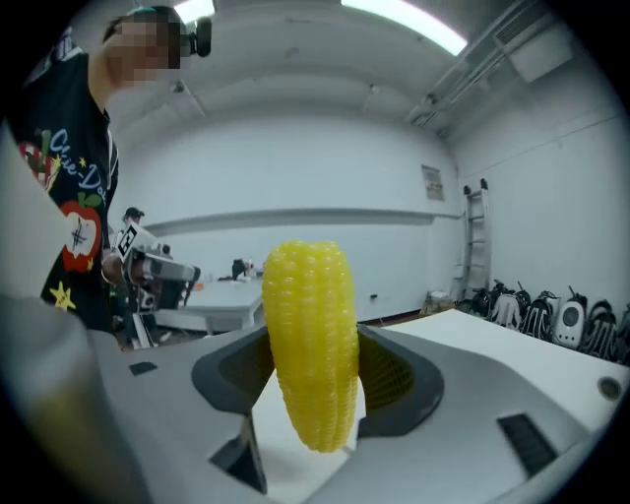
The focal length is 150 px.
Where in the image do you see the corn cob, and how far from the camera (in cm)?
(313, 345), 6.9 cm

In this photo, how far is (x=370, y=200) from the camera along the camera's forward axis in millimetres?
1678

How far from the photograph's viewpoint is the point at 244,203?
4.978 feet

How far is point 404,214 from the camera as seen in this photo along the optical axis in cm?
183.0

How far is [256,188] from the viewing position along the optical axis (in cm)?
153.0

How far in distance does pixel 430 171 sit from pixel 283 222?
2326 millimetres

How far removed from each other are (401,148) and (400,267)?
172.7cm

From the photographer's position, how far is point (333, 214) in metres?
1.719

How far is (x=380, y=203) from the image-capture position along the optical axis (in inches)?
66.64

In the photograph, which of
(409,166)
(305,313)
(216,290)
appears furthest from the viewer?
(409,166)

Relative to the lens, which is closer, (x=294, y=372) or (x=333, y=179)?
(x=294, y=372)

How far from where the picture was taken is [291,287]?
71 millimetres

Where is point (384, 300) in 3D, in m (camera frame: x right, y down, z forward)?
(0.914, 0.655, 1.815)

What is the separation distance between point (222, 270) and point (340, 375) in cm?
182.3

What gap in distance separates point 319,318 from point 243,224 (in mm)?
1743

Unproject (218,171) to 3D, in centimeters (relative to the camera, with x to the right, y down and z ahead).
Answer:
(-116.9, -95.8, 147.3)

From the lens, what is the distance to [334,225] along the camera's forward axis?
171.8 cm

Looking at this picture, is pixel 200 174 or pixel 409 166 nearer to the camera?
pixel 200 174
